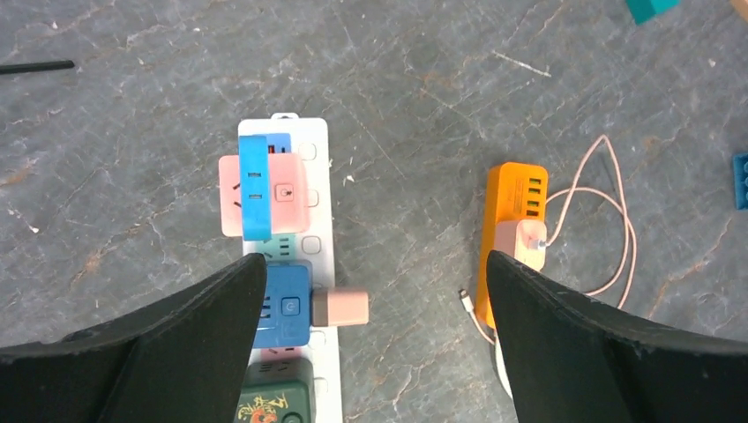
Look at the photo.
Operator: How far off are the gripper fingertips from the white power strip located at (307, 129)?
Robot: approximately 22.3 cm
